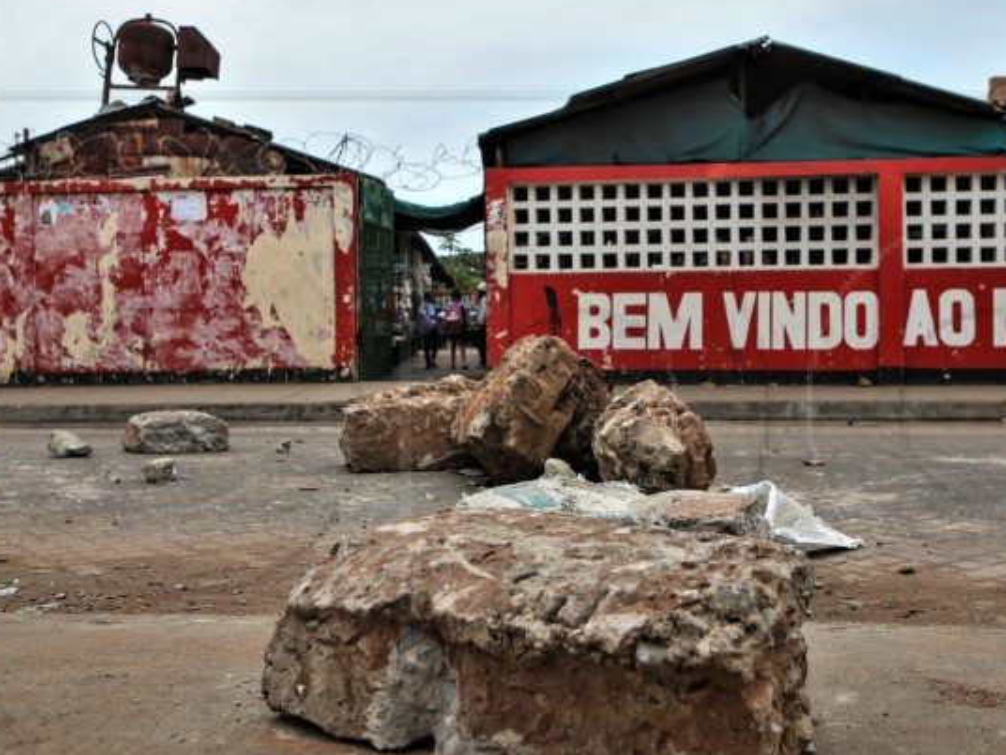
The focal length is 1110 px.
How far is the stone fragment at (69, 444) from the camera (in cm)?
759.4
